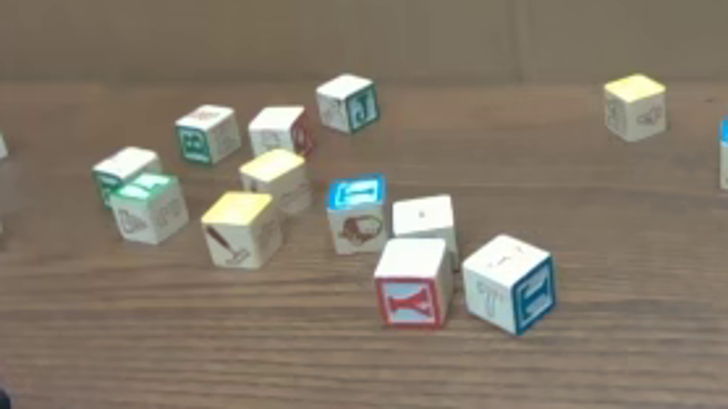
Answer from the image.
est. distance point column 640, row 321 to point column 428, row 48 (meters): 0.34
more remote of point column 168, row 237 and point column 530, row 17: point column 530, row 17
measured depth of point column 428, row 48 (meters): 0.66
point column 674, row 82 distance to camera (meters): 0.59
